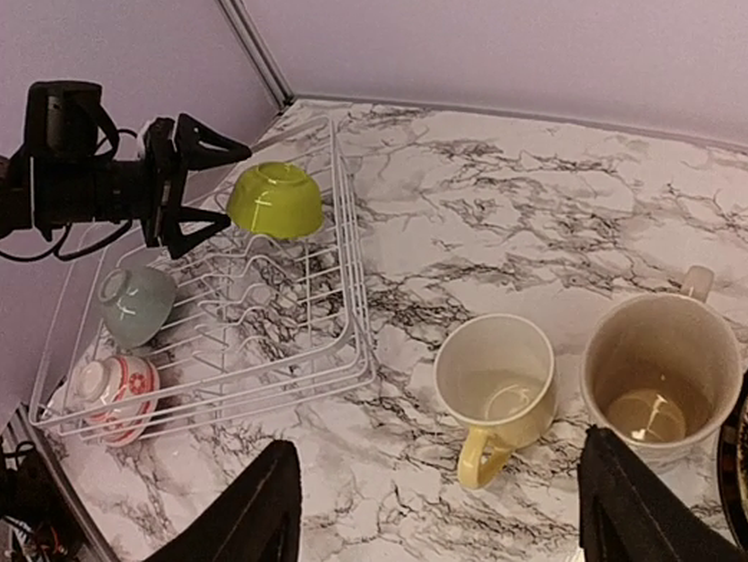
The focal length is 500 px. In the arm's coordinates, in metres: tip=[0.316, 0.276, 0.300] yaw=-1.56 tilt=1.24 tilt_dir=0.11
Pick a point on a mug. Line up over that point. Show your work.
Mug: at (494, 364)
Going straight down, the gripper lands at: (549, 553)
Gap right in the picture ≈ -0.022 m
Gap up in the picture ≈ 0.143 m
Picture right, in the arm's axes = (cos(yaw), sin(yaw)) = (cos(-1.56), sin(-1.56)) = (0.011, -1.000)
Picture up, in the arm's axes = (-sin(yaw), cos(yaw)) = (1.000, 0.011)
Move = gap right × picture right + gap up × picture up = -0.022 × (0.011, -1.000) + 0.143 × (1.000, 0.011) = (0.143, 0.024) m
Goal = tip + move = (0.316, 0.276) + (0.143, 0.024) = (0.459, 0.300) m
Distance to move = √(0.143² + 0.024²) = 0.145 m
Lined up already (within 0.02 m)? 0.145 ≥ 0.02, so no
